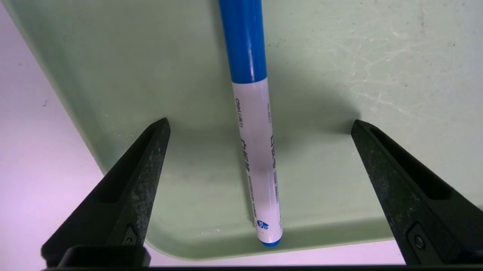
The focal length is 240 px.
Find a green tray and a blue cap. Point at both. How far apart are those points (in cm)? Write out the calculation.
Green tray: pixel (374, 60), depth ≈ 11.0 cm
Blue cap: pixel (242, 18), depth ≈ 8.8 cm
Offset across the image ≈ 6.1 cm
Depth offset = 11.0 - 8.8 = 2.2 cm
Straight-line distance = sqrt(offset across the image^2 + depth offset^2) = sqrt(6.1^2 + 2.2^2) = 6.5 cm
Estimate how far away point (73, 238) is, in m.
0.063
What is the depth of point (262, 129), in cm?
11.1
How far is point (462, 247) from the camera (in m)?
0.061
